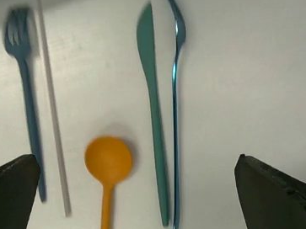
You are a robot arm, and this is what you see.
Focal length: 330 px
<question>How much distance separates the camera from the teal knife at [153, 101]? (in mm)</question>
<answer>The depth is 278 mm.</answer>
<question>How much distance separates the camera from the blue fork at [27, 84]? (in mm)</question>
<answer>The depth is 287 mm.</answer>
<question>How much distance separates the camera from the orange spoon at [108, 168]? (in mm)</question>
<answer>The depth is 279 mm.</answer>
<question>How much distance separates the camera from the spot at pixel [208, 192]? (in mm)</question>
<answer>The depth is 279 mm.</answer>
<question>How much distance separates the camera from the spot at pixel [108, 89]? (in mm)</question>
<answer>The depth is 283 mm.</answer>
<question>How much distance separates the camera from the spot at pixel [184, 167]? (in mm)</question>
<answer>The depth is 280 mm.</answer>
